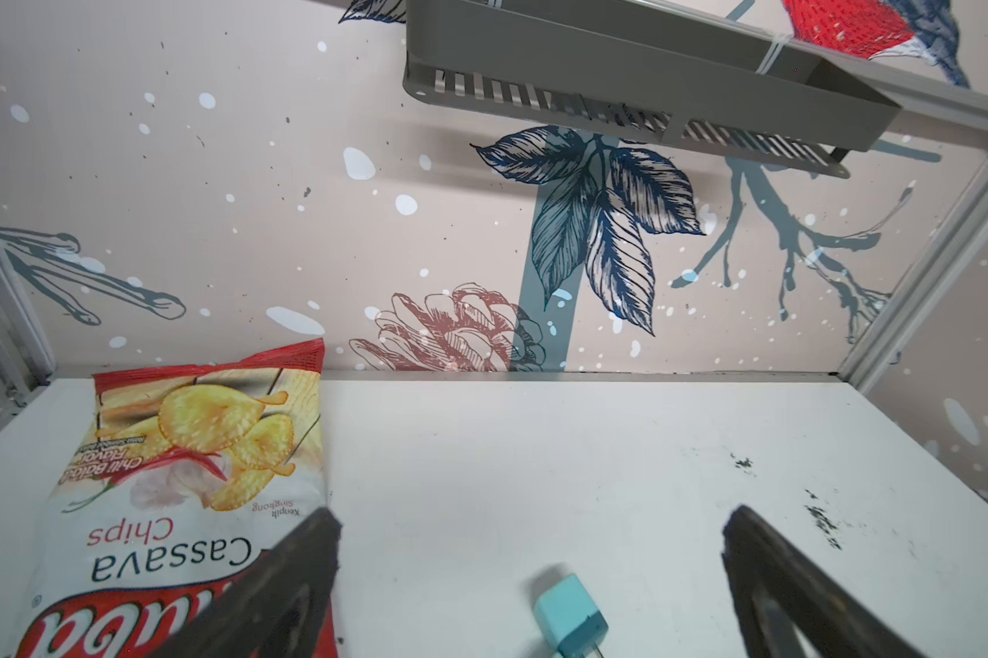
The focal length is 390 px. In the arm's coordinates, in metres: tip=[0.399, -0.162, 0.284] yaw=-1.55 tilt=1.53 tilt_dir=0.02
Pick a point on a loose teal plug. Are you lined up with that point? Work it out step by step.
Loose teal plug: at (568, 615)
Where the gripper would land if lowered vertically: below the picture
Offset right in the picture ~ 0.079 m
Offset up in the picture ~ 0.095 m
Picture right, in the arm's axes = (cos(yaw), sin(yaw)) = (cos(-1.55), sin(-1.55)) = (0.021, -1.000)
Picture up, in the arm's axes = (-sin(yaw), cos(yaw)) = (1.000, 0.021)
Move = offset right * picture right + offset up * picture up = 0.079 * (0.021, -1.000) + 0.095 * (1.000, 0.021) = (0.097, -0.077) m
Target = tip + move = (0.399, -0.162) + (0.097, -0.077) = (0.496, -0.239) m
Distance to move = sqrt(0.097**2 + (-0.077)**2) = 0.124 m
Lined up (within 0.02 m)? 0.124 >= 0.02, so no
